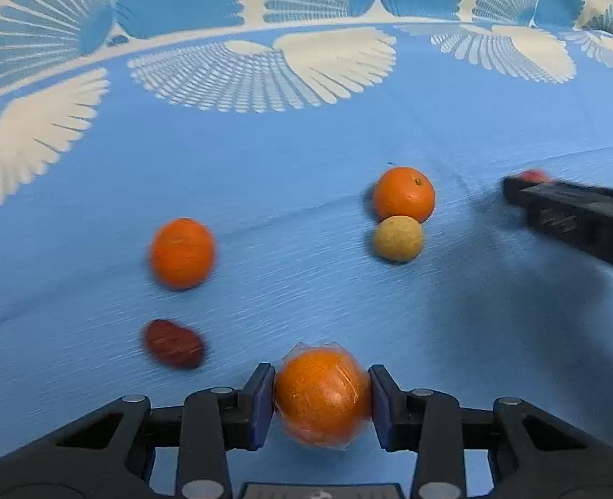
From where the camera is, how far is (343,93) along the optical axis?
0.326 metres

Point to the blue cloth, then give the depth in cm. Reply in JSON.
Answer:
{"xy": [525, 347], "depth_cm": 18.8}

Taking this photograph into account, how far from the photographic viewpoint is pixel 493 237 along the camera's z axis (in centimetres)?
23.3

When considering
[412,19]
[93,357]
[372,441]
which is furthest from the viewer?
[412,19]

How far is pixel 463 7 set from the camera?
458mm

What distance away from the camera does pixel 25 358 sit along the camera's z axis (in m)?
0.183

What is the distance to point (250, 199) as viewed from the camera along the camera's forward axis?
0.823 ft

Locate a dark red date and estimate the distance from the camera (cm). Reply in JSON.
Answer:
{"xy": [173, 343], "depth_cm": 18.0}

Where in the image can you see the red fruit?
[533,177]

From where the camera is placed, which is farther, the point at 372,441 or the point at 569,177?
the point at 569,177

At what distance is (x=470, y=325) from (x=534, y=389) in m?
0.049

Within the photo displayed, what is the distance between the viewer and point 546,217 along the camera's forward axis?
0.148 metres

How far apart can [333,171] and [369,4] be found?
0.294m

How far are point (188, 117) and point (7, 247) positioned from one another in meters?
0.172

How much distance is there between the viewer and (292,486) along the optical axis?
2.34 inches

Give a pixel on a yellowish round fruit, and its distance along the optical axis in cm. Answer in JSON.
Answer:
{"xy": [398, 237], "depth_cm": 21.4}

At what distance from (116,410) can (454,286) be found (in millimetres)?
182

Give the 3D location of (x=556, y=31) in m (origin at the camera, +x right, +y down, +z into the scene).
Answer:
(0.397, -0.362, 0.489)

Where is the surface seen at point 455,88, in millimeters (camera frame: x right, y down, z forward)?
(139, -154, 342)

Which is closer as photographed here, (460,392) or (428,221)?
(460,392)

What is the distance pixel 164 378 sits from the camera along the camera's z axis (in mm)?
181
